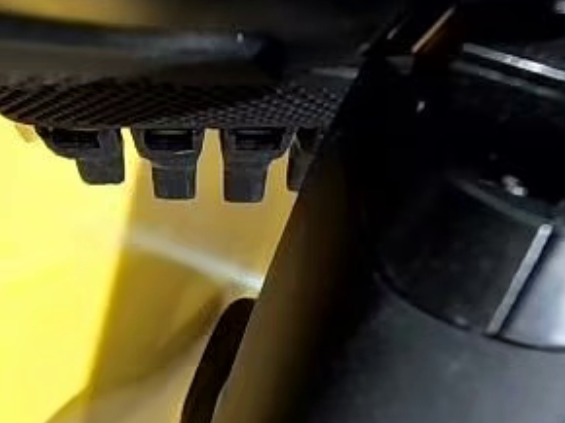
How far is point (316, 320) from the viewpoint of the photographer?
7.5 cm

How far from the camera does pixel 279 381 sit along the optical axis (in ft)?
0.26

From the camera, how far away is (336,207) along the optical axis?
7.2 centimetres

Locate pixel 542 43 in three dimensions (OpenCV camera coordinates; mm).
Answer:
(27, -18, 66)

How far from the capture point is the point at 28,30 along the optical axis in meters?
0.07

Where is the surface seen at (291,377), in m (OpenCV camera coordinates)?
(0.001, 0.022, 0.079)

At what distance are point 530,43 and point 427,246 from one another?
2.4cm

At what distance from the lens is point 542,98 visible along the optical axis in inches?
2.63

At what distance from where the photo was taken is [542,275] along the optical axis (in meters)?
0.06

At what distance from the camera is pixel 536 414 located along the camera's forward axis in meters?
0.07

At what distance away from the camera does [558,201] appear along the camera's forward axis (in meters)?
0.06

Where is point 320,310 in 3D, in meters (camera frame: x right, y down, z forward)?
(0.005, 0.013, 0.074)

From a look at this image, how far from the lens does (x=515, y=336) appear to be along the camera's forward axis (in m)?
0.07
